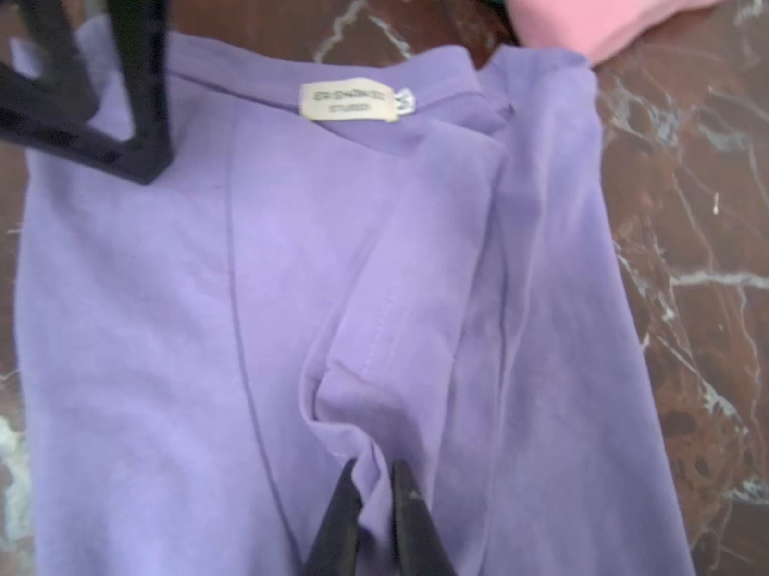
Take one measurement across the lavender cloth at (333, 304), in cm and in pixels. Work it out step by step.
Real size ≈ 21.0 cm
Endpoints: (16, 304), (626, 304)
Size in pixels = 626 - 16 = 610 px
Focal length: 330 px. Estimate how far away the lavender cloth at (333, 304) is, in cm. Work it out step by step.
Depth = focal length * real size / size in pixels = 330 * 21.0 / 610 = 11.4 cm
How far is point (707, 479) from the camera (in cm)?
13.9
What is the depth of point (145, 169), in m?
0.10
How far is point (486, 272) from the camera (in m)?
0.12
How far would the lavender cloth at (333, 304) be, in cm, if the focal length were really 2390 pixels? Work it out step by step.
Depth = focal length * real size / size in pixels = 2390 * 21.0 / 610 = 82.3 cm
